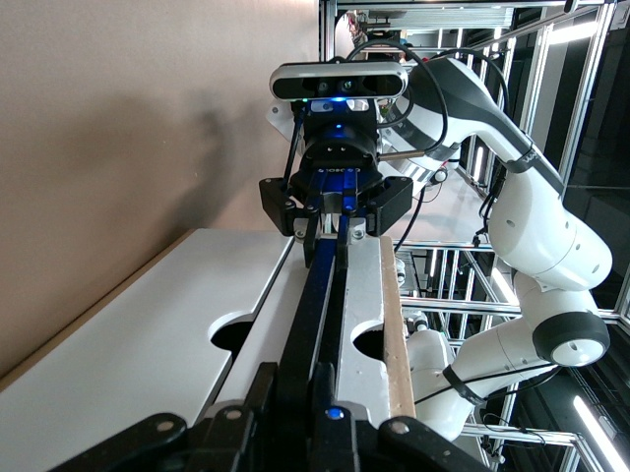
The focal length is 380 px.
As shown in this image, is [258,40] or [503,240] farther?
[258,40]

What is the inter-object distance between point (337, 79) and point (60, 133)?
0.198 meters

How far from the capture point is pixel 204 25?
418mm

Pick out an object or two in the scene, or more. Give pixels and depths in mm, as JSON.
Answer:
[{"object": "bar", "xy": [319, 306], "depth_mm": 190}]

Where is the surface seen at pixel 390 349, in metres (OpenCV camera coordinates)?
(0.041, 0.062, 0.216)

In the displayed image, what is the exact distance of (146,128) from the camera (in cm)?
31.7

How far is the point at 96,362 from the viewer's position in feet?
0.674

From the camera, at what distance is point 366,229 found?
312mm

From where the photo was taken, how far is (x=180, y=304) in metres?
0.256

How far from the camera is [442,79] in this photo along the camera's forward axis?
45.2cm

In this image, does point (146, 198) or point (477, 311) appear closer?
point (146, 198)

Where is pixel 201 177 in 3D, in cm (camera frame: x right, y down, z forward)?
(-13.2, -7.1, 43.1)

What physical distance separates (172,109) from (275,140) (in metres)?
0.429

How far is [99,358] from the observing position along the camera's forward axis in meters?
0.208

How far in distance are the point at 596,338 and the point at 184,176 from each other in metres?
0.651

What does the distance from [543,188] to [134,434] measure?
1.853 ft

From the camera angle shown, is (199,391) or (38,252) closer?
(199,391)

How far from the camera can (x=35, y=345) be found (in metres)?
0.218
